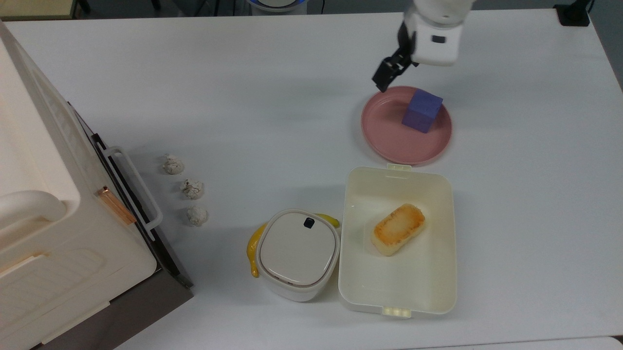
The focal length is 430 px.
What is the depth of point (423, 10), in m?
0.622
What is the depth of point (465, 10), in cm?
61.7
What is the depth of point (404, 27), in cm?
69.3
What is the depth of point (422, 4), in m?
0.618
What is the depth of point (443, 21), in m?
0.626
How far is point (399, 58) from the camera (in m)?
0.740
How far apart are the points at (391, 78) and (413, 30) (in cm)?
13.7
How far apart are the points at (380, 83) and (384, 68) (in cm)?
3.5
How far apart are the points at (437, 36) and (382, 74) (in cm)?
13.5
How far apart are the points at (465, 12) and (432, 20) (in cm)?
4.7
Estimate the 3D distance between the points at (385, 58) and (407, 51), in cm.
3.8
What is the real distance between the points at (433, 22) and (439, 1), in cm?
3.7
